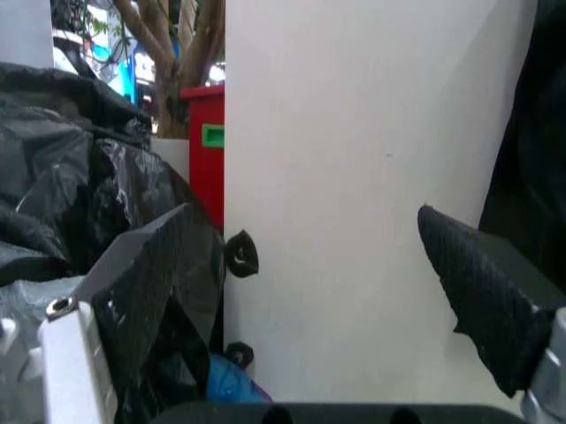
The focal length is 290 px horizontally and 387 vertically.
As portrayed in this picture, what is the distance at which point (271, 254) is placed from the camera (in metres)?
0.504

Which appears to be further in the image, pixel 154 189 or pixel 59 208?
pixel 154 189

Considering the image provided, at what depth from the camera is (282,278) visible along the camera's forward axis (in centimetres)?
50.2

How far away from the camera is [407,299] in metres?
0.445

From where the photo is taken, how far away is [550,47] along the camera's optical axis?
303mm

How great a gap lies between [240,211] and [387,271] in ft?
0.839

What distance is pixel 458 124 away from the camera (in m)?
0.398

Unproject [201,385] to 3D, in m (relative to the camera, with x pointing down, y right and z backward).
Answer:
(0.174, -0.108, -0.389)

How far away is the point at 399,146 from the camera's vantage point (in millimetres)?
423

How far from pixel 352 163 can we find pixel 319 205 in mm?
71

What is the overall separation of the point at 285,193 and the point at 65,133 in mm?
331

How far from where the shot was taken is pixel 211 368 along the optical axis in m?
0.438

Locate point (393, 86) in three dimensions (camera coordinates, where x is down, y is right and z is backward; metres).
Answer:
(-0.140, 0.164, -0.416)

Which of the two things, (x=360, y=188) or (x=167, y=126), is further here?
(x=167, y=126)

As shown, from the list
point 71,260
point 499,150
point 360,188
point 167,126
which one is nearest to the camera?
point 71,260

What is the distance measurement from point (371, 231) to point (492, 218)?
0.505ft

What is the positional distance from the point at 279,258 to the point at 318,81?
0.227 m

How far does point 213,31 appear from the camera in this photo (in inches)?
32.61

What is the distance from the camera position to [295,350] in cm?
51.0

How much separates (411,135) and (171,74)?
2.405ft

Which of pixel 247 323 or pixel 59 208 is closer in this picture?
pixel 59 208

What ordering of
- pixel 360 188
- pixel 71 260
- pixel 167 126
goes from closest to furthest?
pixel 71 260
pixel 360 188
pixel 167 126

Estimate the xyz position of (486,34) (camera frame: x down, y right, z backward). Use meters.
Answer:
(-0.178, 0.272, -0.376)
